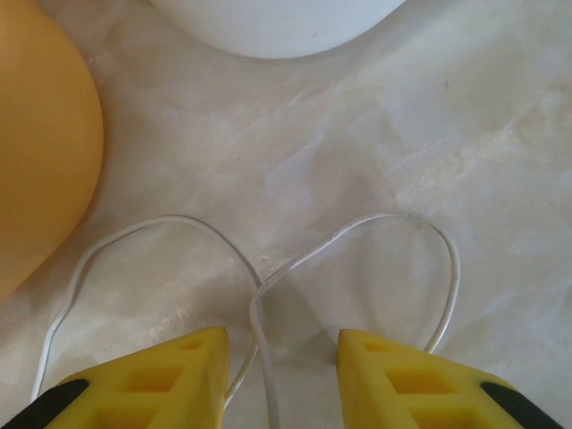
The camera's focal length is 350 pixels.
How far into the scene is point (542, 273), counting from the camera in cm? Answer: 9.0cm
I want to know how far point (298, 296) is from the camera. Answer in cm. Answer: 9.6cm
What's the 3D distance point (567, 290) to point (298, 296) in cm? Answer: 6.9cm
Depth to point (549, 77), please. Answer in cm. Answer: 8.9cm
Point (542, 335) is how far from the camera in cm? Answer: 9.0cm
